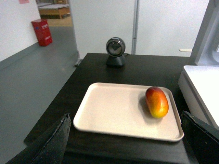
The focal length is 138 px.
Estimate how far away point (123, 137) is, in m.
0.359
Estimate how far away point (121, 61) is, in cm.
66.3
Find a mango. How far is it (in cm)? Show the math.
Location: (156, 102)
Edge pixels: (150, 87), (163, 117)
Apparent size = sqrt((163 - 150)^2 + (117 - 87)^2) = 33 px
Actual size: about 10.1 cm
Depth = focal length * actual size / apparent size = 138 * 10.1 / 33 = 42.2 cm
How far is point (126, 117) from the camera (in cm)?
40.9
